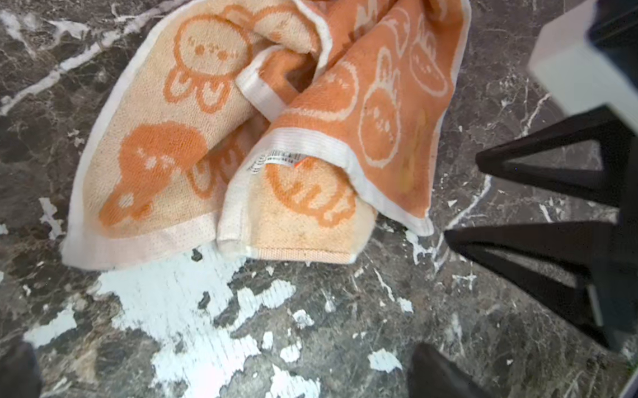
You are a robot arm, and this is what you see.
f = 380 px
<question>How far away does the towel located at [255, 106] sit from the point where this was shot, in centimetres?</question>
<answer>21</answer>
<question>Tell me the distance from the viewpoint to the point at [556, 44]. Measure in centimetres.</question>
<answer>16</answer>
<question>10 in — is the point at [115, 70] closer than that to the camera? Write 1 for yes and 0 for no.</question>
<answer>1</answer>
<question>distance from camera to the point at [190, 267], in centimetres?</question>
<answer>21</answer>
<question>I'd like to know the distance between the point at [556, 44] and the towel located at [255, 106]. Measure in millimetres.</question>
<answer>132</answer>
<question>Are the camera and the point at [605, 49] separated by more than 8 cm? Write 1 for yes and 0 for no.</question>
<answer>1</answer>
